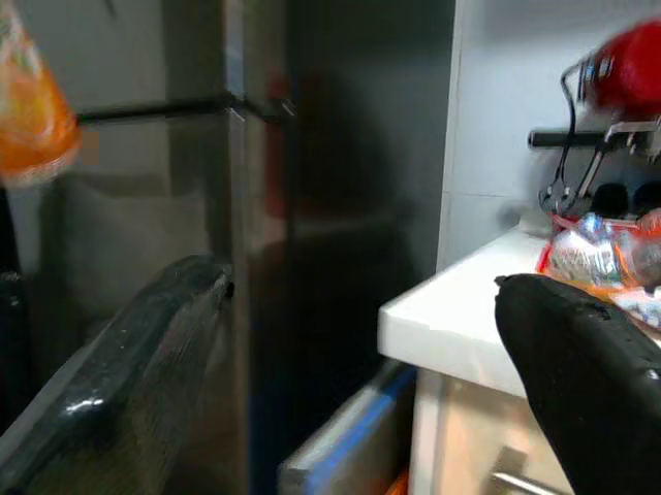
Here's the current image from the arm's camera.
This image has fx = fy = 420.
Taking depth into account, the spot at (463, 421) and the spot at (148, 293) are 24 cm apart.
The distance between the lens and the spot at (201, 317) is 8 cm.
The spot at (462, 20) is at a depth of 73 cm.
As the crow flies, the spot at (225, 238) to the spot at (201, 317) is 26 cm.
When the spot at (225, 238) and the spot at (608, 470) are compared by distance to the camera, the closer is the spot at (608, 470).
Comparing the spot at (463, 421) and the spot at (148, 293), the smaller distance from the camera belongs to the spot at (148, 293).
